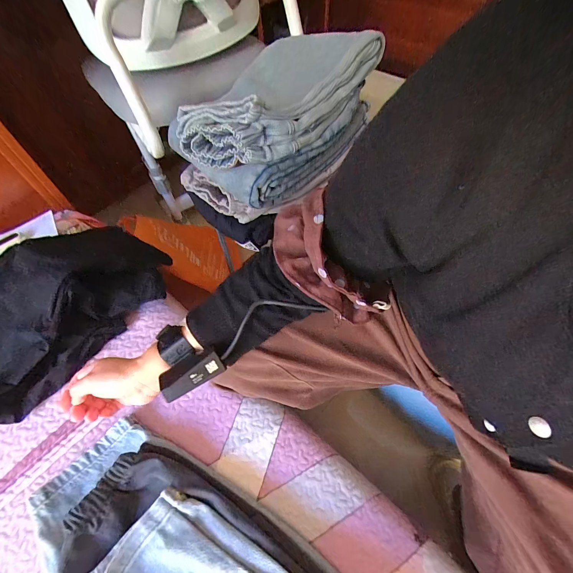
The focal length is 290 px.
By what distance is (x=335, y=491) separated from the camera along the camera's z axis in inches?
16.26

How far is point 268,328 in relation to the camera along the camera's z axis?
14.16 inches

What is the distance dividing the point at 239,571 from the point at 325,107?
24.05 inches

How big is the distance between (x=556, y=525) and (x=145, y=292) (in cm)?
65.4

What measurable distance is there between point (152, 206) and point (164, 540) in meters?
1.130

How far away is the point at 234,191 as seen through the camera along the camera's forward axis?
445mm

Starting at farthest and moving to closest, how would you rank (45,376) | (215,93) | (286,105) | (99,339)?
(215,93), (99,339), (45,376), (286,105)

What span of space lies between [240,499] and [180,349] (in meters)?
0.227

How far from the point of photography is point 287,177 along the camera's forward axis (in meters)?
0.452

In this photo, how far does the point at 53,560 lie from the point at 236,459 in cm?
23.5

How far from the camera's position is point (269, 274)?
34.1 cm

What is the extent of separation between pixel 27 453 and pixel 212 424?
0.888ft

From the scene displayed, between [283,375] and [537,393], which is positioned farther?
[283,375]

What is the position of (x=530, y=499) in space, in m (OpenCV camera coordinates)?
(0.271, 0.237, 0.326)

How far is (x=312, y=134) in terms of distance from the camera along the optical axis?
44.6 cm

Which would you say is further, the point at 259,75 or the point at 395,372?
the point at 259,75

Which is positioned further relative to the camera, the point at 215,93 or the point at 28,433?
the point at 215,93

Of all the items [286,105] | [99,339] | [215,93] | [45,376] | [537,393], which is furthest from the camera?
[215,93]

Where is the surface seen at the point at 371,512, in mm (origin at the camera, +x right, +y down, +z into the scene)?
(117, 308, 400)

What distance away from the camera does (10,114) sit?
0.859 meters

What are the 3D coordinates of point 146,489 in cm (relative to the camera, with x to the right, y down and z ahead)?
(-18.5, 26.7, 38.7)

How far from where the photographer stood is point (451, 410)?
1.289ft

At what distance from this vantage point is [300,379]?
438 mm
